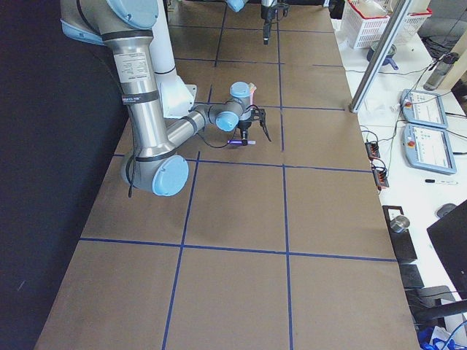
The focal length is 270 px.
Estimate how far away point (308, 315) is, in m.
0.89
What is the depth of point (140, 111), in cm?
66.5
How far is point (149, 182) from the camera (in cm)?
72.3
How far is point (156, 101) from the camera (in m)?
0.68
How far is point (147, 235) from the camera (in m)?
1.05
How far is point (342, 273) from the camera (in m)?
0.97
